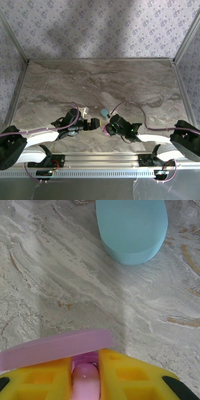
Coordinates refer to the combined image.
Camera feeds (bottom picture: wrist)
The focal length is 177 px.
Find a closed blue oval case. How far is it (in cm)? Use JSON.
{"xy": [132, 221], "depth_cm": 10.2}
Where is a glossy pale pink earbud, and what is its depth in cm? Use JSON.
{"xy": [85, 384], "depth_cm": 8.1}
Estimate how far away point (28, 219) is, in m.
0.157
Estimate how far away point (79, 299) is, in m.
0.127
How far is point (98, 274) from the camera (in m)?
0.128
